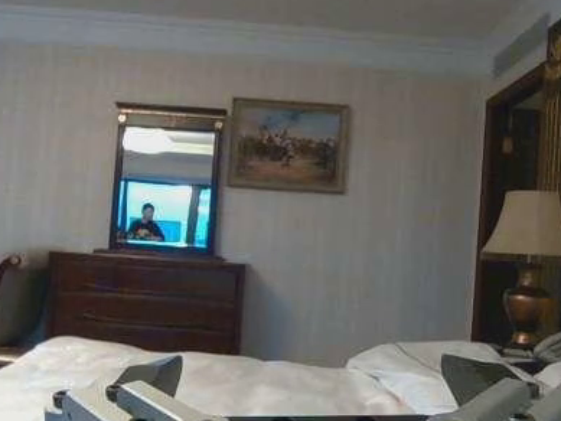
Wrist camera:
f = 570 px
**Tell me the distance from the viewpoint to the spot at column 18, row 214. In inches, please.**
149.1 in

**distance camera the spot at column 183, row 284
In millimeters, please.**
3302 mm

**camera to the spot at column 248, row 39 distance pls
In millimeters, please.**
3912 mm

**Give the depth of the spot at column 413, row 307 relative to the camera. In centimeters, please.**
381.6 cm

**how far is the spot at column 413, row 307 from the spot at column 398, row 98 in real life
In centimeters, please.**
142.8 cm

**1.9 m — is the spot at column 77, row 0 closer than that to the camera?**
no

